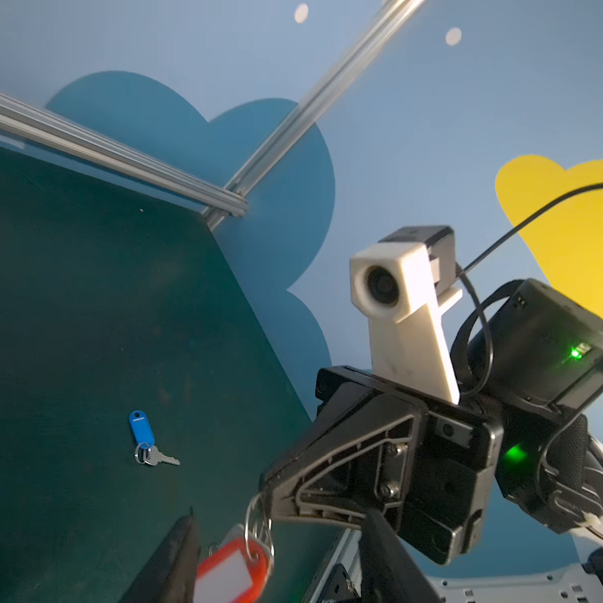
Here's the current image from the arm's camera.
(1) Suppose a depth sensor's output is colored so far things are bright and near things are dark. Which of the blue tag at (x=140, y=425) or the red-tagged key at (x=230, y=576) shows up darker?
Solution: The red-tagged key.
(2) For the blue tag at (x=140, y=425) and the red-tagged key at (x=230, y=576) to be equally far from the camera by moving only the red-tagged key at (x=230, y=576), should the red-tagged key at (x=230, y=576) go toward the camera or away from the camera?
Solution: Away from the camera.
